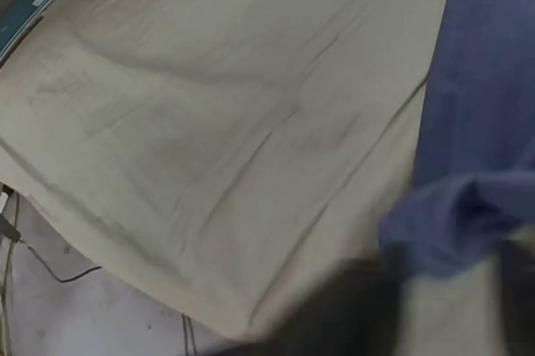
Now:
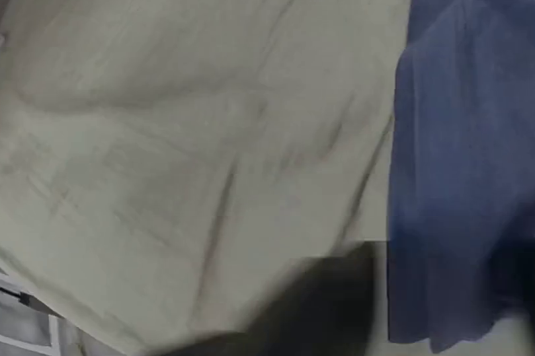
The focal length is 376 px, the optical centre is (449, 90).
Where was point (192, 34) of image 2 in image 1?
[252, 44]
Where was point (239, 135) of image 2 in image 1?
[274, 120]
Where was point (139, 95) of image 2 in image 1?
[198, 72]
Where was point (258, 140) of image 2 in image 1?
[288, 127]
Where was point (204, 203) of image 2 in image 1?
[235, 157]
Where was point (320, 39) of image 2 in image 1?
[346, 74]
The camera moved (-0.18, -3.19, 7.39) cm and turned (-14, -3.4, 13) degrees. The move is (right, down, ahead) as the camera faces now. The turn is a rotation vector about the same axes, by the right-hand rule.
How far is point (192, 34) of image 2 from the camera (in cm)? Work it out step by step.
Match in image 1: (252, 44)
Lens distortion: too large to triangulate
Depth by eye ≈ 17.0 cm
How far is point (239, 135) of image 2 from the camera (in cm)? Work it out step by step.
Match in image 1: (274, 120)
Lens distortion: too large to triangulate
Depth by eye ≈ 14.7 cm
